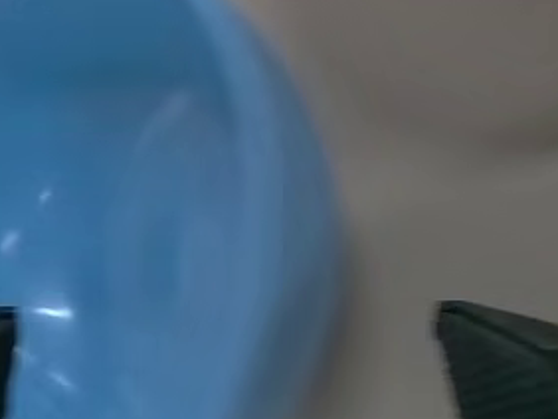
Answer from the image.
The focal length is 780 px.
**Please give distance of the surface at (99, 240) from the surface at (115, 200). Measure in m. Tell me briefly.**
Roughly 0.012 m.

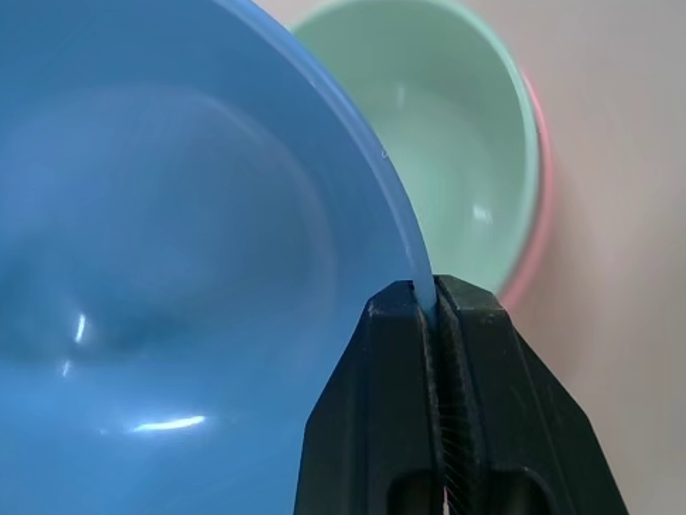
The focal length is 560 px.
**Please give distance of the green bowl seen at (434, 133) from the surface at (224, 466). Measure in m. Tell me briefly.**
Roughly 0.148 m.

